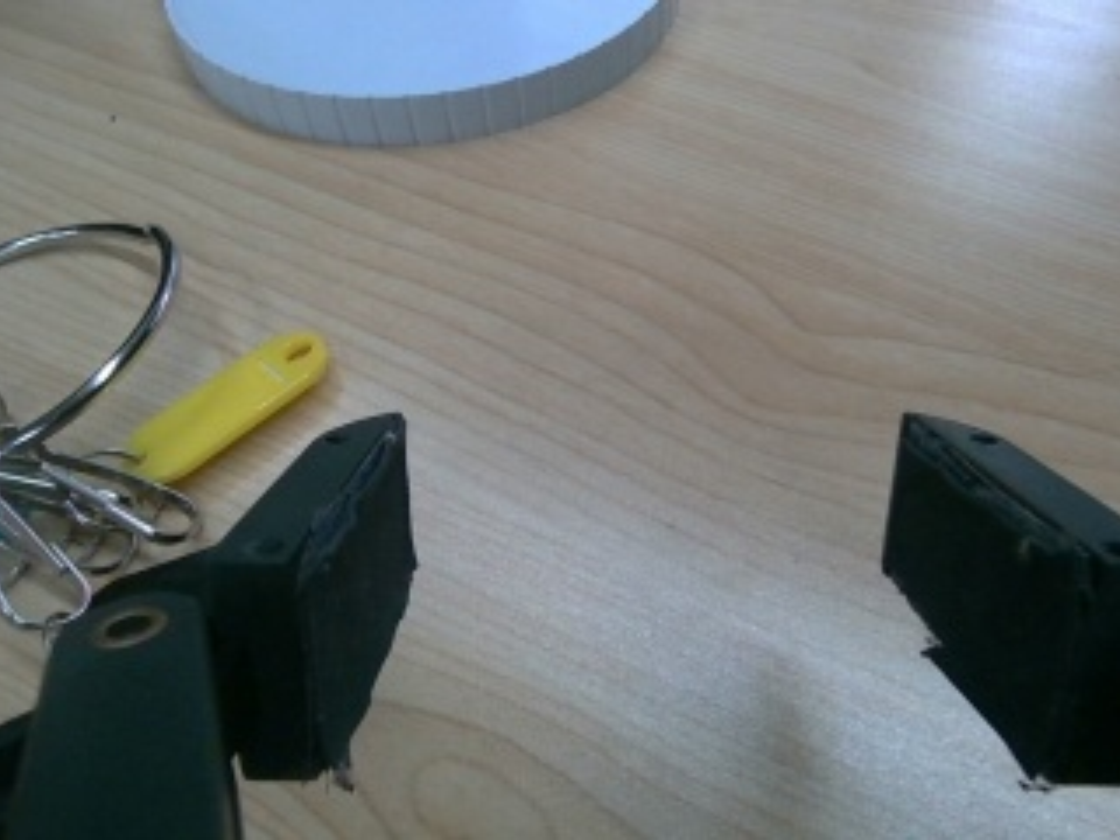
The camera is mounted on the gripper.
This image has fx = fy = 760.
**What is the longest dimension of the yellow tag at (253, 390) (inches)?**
1.8 inches.

